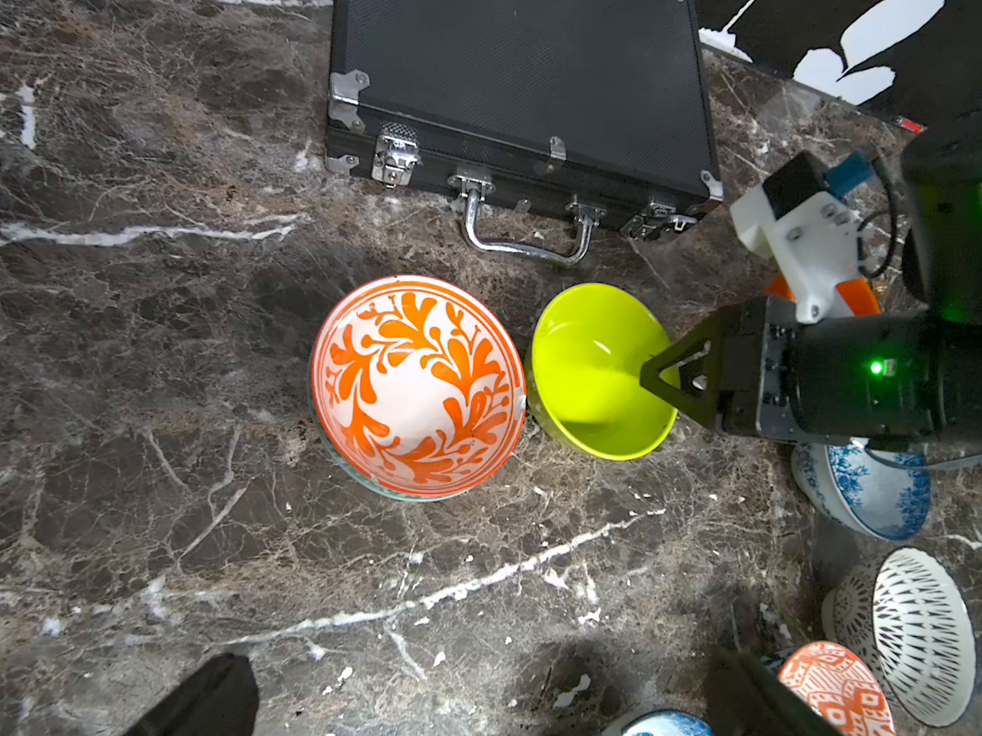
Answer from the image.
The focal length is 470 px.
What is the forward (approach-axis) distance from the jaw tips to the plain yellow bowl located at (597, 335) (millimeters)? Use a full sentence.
The approach depth from the fingertips to the plain yellow bowl located at (597, 335) is about 252 millimeters.

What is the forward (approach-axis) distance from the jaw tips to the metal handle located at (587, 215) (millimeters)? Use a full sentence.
The approach depth from the fingertips to the metal handle located at (587, 215) is about 325 millimeters.

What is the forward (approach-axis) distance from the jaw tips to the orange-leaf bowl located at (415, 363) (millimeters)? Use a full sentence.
The approach depth from the fingertips to the orange-leaf bowl located at (415, 363) is about 208 millimeters.

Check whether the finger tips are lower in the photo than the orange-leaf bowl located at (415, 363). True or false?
True.

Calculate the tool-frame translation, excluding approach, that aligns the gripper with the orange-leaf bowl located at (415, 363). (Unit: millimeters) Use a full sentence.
The sideways and vertical offset from the gripper's axis to the orange-leaf bowl located at (415, 363) is 40 millimeters to the left and 20 millimeters down.

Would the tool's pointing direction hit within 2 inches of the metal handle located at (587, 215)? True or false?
False.

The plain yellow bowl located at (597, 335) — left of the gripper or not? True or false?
False.

